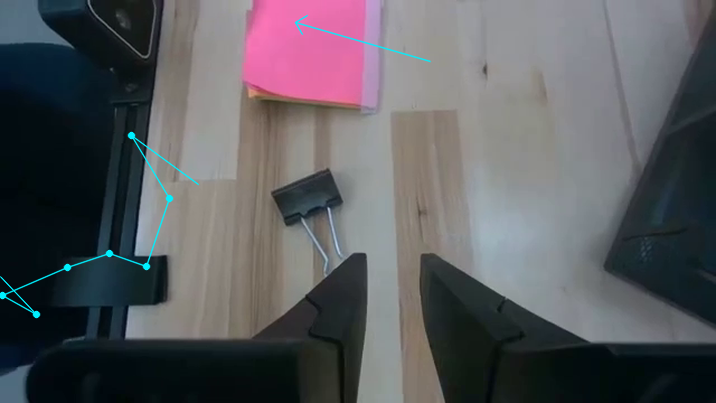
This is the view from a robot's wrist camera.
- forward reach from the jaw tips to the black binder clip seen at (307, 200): 83 millimeters
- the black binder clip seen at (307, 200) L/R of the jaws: Left
